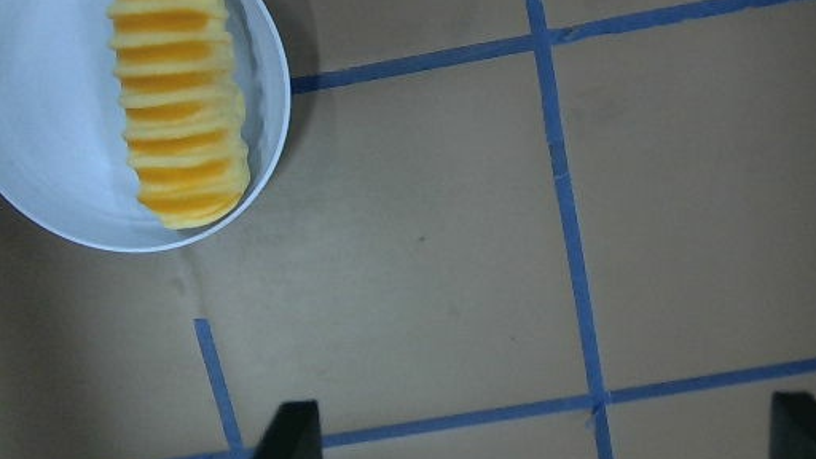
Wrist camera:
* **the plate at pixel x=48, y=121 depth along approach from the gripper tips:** 30 centimetres
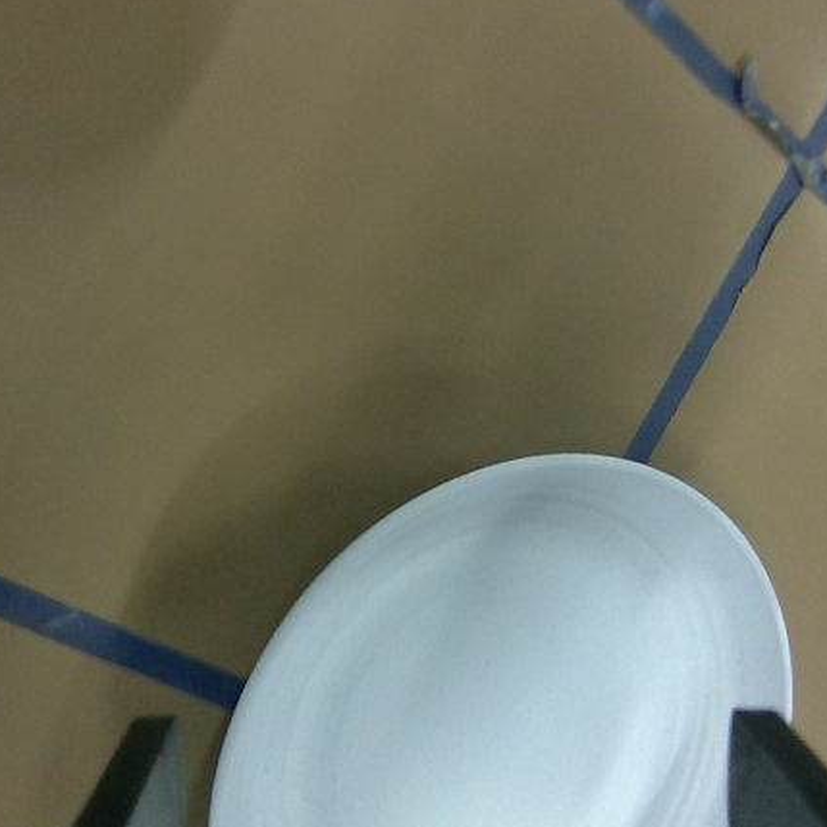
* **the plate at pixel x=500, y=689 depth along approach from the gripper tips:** 13 centimetres
